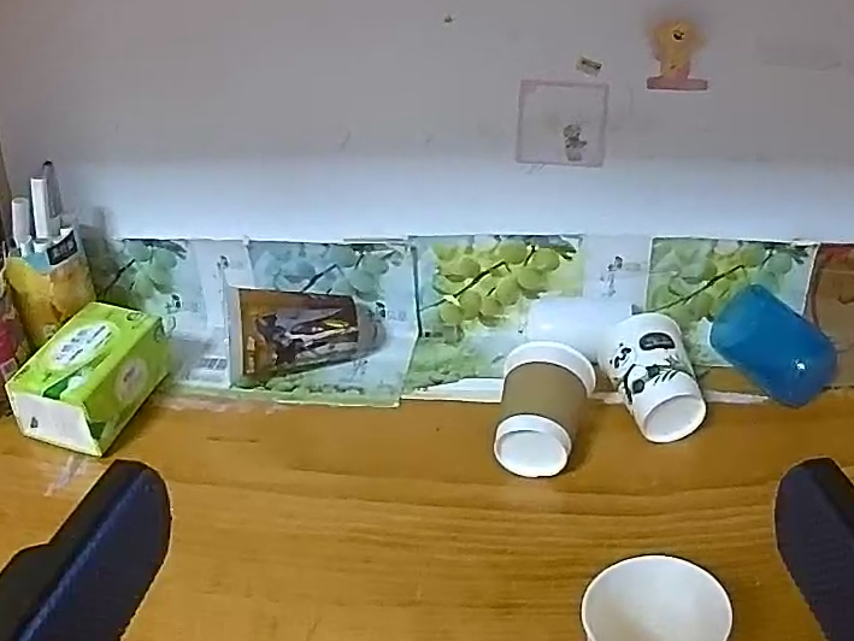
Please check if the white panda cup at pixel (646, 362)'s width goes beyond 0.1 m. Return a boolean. False
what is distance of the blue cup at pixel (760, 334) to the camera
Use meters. Approx. 0.586 m
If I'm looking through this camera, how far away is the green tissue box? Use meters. Approx. 0.540 m
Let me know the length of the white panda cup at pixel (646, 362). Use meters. Approx. 0.102 m
